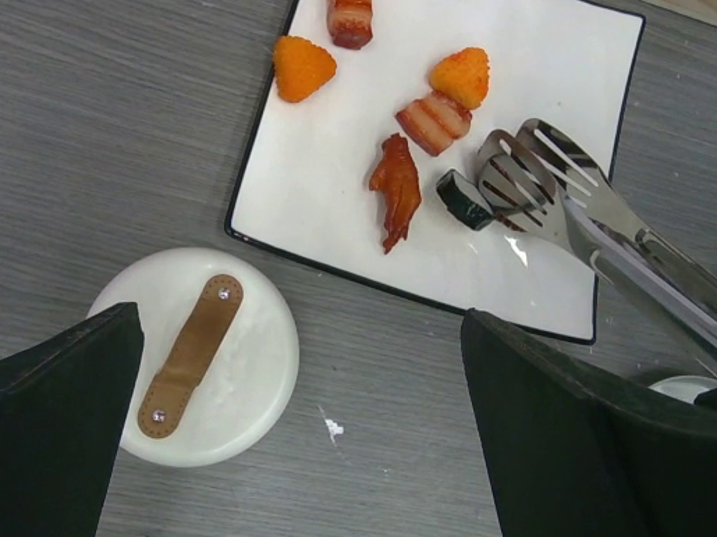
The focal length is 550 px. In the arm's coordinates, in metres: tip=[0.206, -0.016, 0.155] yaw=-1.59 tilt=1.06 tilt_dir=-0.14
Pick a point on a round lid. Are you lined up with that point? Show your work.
Round lid: pixel (244, 393)
Where the gripper would land, going straight down: (251, 329)
Gap right in the image ≈ -0.002 m
Gap up in the image ≈ -0.031 m
Image right, in the arm's axes = (cos(yaw), sin(yaw)) = (cos(-1.59), sin(-1.59)) = (-0.019, -1.000)
Image up, in the arm's axes = (-sin(yaw), cos(yaw)) = (1.000, -0.019)
Move = gap right * image right + gap up * image up = -0.002 * (-0.019, -1.000) + (-0.031) * (1.000, -0.019) = (-0.031, 0.003) m
New position = tip + move = (0.206, -0.016) + (-0.031, 0.003) = (0.175, -0.013) m
Distance to move = sqrt((-0.031)^2 + 0.003^2) = 0.031 m
Lined up (within 0.02 m)? 0.031 >= 0.02, so no
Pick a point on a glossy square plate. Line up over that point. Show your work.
Glossy square plate: pixel (563, 50)
Where the gripper would land, going straight down: (251, 329)
Gap right in the image ≈ 0.191 m
Gap up in the image ≈ 0.176 m
Image right, in the arm's axes = (cos(yaw), sin(yaw)) = (cos(-1.59), sin(-1.59)) = (-0.019, -1.000)
Image up, in the arm's axes = (-sin(yaw), cos(yaw)) = (1.000, -0.019)
Move = gap right * image right + gap up * image up = 0.191 * (-0.019, -1.000) + 0.176 * (1.000, -0.019) = (0.172, -0.194) m
New position = tip + move = (0.206, -0.016) + (0.172, -0.194) = (0.378, -0.210) m
Distance to move = sqrt(0.172^2 + (-0.194)^2) = 0.259 m
Lined up already (within 0.02 m)? 0.259 >= 0.02, so no
